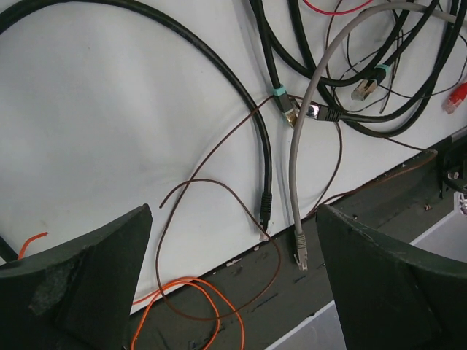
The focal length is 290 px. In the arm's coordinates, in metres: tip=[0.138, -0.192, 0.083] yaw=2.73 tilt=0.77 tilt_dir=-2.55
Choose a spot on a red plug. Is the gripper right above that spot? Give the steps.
Red plug: pixel (456, 98)
Where the gripper would land: (186, 177)
Error right in the picture ≈ 0.340 m
Error up in the picture ≈ 0.058 m
Picture right, in the arm's axes = (cos(yaw), sin(yaw)) = (cos(2.73), sin(2.73)) = (-0.916, 0.400)
Picture up, in the arm's axes = (-sin(yaw), cos(yaw)) = (-0.400, -0.916)
Move = error right × picture right + error up × picture up = 0.340 × (-0.916, 0.400) + 0.058 × (-0.400, -0.916) = (-0.335, 0.083) m
Target = tip + move = (0.138, -0.192) + (-0.335, 0.083) = (-0.197, -0.109) m
Distance to move = √((-0.335)² + 0.083²) = 0.345 m
Lined up (within 0.02 m)? 0.345 ≥ 0.02, so no
